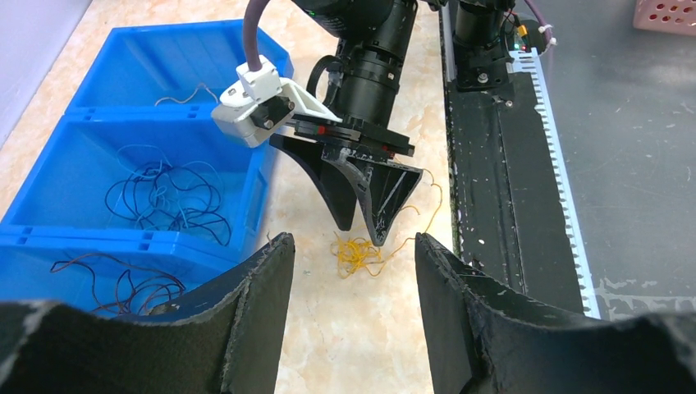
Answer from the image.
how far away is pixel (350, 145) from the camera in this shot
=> 247mm
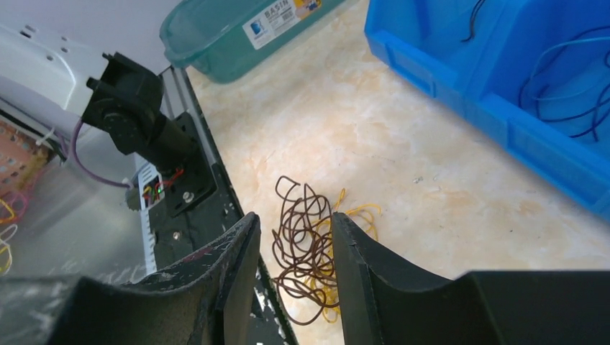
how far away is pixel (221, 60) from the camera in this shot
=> 469mm
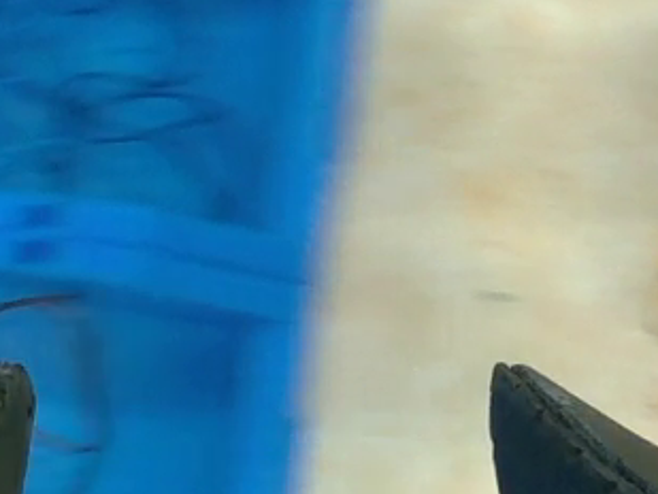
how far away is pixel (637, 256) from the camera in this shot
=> 332mm
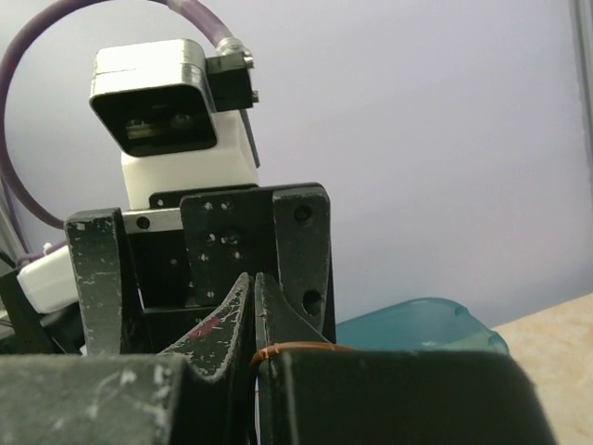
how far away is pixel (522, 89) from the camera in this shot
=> 723mm
